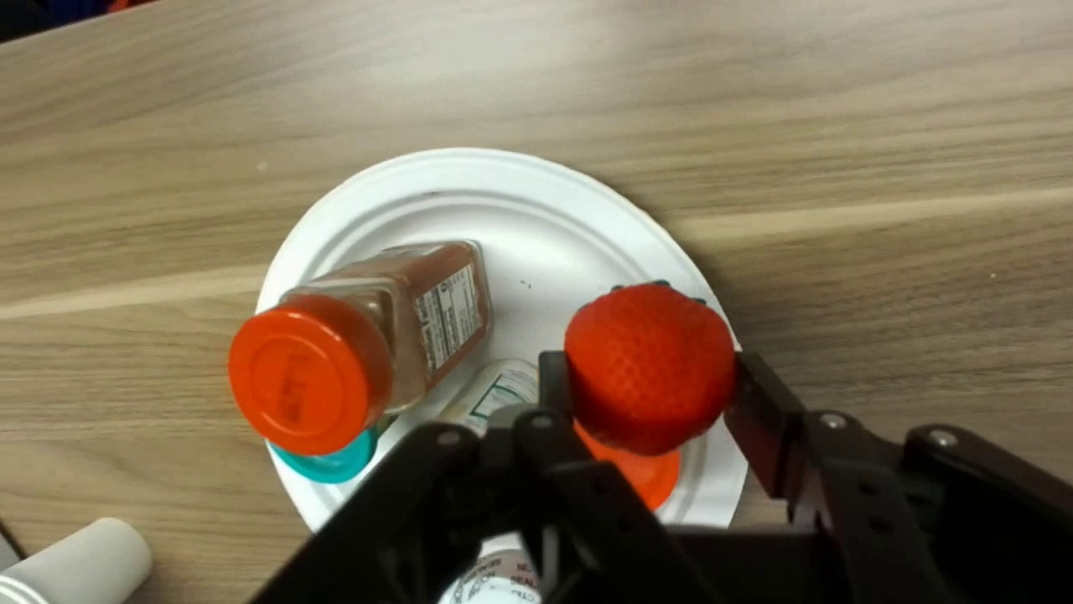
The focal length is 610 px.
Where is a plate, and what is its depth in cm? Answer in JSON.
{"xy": [572, 242], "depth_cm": 23.9}
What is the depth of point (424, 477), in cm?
10.6
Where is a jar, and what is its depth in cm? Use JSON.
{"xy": [340, 357], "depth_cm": 16.2}
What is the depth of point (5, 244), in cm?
32.2
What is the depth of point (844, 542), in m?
0.084
